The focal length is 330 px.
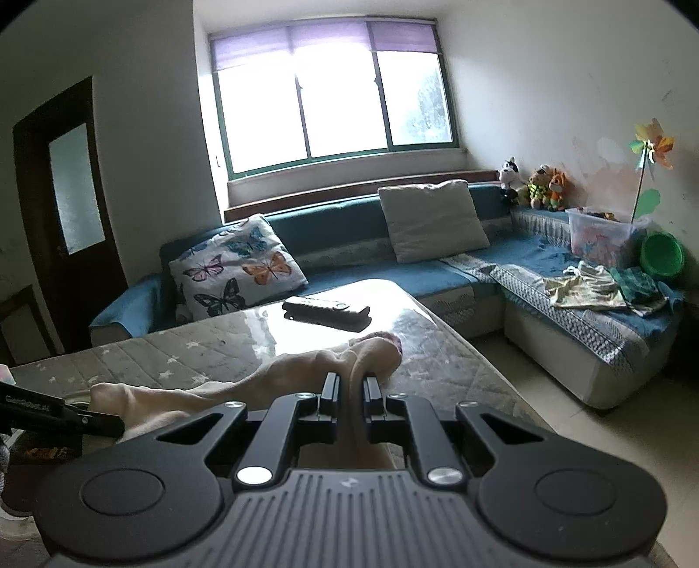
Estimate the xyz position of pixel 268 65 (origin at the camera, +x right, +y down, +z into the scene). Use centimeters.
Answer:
(-69.3, -203.1, 216.0)

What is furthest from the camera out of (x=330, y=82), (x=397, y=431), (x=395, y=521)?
(x=330, y=82)

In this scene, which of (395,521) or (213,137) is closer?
(395,521)

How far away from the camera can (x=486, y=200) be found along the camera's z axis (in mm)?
1956

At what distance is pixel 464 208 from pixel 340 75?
1665 mm

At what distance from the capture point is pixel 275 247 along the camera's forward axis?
166.8cm

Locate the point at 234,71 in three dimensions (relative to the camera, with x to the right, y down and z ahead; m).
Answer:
(-0.980, -1.983, 2.119)

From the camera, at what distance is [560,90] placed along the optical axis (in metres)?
1.316

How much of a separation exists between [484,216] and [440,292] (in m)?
0.895

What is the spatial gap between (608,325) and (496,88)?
1.988 metres

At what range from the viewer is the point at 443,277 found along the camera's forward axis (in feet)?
5.038

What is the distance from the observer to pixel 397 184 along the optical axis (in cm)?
227.2

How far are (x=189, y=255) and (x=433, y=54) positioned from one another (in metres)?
2.788

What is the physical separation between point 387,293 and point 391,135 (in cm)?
250.1

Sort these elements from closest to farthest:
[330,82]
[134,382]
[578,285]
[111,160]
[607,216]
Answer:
[134,382], [578,285], [607,216], [111,160], [330,82]

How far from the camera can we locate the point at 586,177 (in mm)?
1412

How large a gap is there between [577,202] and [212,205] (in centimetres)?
226.6

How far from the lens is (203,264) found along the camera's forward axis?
1.548m

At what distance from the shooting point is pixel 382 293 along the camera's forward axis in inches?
22.82

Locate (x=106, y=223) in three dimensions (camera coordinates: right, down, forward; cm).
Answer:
(-163.8, -53.8, 169.6)

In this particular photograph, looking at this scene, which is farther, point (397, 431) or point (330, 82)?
point (330, 82)

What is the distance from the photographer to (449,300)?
143.5 centimetres

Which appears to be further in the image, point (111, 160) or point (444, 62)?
point (444, 62)
